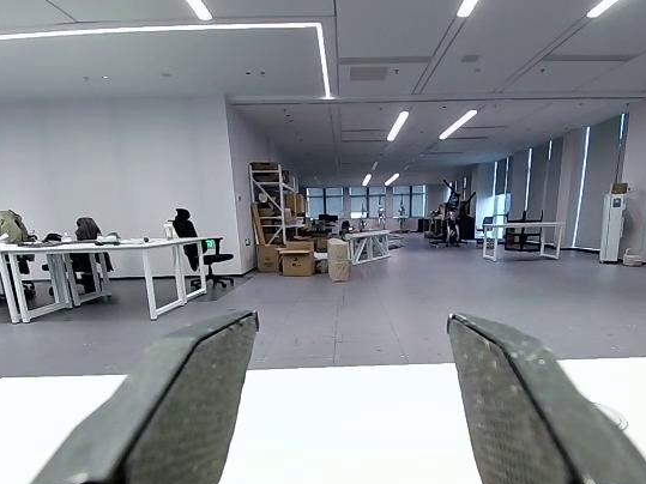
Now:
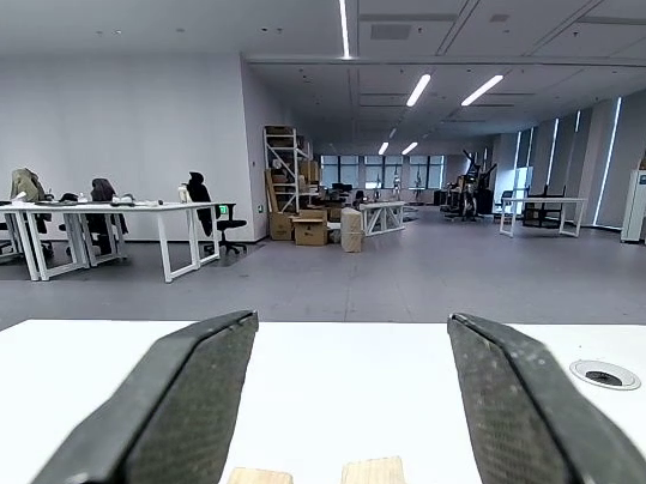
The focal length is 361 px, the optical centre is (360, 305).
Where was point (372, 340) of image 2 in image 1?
[357, 387]
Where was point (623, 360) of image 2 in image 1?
[608, 398]
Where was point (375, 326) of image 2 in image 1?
[361, 371]
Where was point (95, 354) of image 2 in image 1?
[69, 416]
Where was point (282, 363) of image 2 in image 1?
[264, 418]
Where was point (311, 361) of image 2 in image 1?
[294, 414]
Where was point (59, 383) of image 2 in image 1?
[31, 453]
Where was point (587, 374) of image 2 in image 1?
hidden
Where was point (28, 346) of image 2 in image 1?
[0, 410]
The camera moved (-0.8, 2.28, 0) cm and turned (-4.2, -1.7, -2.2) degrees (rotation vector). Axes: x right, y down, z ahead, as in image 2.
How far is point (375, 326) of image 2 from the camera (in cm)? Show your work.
Match in image 1: (361, 371)
Lens distortion: small
Corrected for the turn = (361, 371) rotated by (4.2, 1.7, 2.2) degrees = (370, 344)
Disparity in y = 344 - 326 = 18 px
Pixels from centre = 344 - 305 = 39 px
Depth = (focal length · move down - pixels from centre · move ahead) / disparity = (361 · 2.28 - 39 · 0) / 18 = (823.08 - 0) / 18 = 823.08 / 18 = 45.7 cm
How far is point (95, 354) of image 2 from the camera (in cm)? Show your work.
Match in image 1: (69, 416)
Lens distortion: small
Corrected for the turn = (69, 416) rotated by (4.2, 1.7, 2.2) degrees = (88, 375)
Disparity in y = 375 - 354 = 21 px
Pixels from centre = 375 - 305 = 70 px
Depth = (focal length · move down - pixels from centre · move ahead) / disparity = (361 · 2.28 - 70 · 0) / 21 = (823.08 - 0) / 21 = 823.08 / 21 = 39.2 cm
